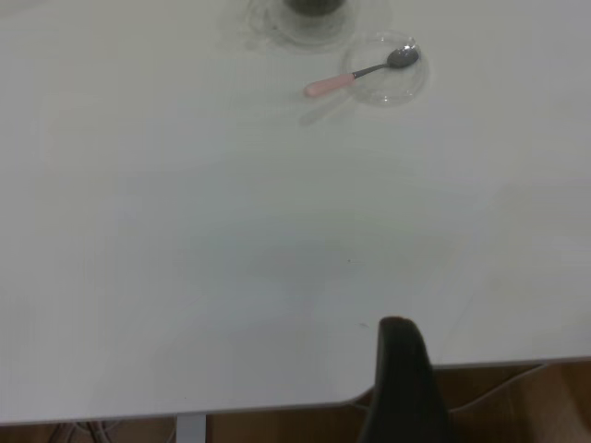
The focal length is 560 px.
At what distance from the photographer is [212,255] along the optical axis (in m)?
0.504

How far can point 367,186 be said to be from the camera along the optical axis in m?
0.531

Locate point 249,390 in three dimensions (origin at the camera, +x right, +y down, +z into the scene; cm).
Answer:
(-4.2, 13.1, 45.5)

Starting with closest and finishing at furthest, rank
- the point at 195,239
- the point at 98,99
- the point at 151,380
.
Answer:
1. the point at 151,380
2. the point at 195,239
3. the point at 98,99

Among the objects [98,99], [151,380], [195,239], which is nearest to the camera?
[151,380]

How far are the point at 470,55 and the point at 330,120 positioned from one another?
0.549 ft

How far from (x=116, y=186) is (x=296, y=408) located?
26.4 centimetres

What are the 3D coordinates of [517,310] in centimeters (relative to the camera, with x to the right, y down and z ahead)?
(18.1, 6.9, 47.8)

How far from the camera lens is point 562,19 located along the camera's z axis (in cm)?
61.4

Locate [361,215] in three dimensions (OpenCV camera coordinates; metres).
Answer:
(0.055, -0.012, 0.518)

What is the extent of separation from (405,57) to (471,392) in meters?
0.758

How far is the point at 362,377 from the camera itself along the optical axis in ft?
1.502

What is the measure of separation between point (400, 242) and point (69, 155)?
1.073 feet

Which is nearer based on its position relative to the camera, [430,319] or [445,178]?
[430,319]

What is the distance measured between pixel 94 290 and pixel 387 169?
28.7 centimetres

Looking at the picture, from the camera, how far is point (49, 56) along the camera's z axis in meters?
0.606

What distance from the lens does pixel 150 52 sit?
0.607m

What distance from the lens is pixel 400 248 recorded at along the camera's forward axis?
50.3 centimetres

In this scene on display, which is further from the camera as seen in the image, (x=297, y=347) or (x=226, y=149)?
(x=226, y=149)

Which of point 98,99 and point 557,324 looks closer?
point 557,324

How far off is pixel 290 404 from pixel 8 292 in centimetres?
26.2

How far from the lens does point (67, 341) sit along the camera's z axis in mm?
475

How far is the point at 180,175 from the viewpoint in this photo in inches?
21.28
